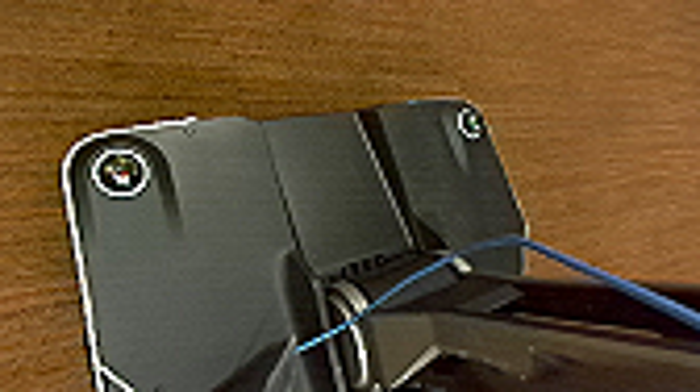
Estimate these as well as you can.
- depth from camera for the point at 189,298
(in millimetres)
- 418mm
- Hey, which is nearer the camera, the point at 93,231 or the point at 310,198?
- the point at 93,231
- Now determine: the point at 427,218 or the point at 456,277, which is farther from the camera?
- the point at 427,218
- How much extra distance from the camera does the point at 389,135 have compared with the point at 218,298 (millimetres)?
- 165mm
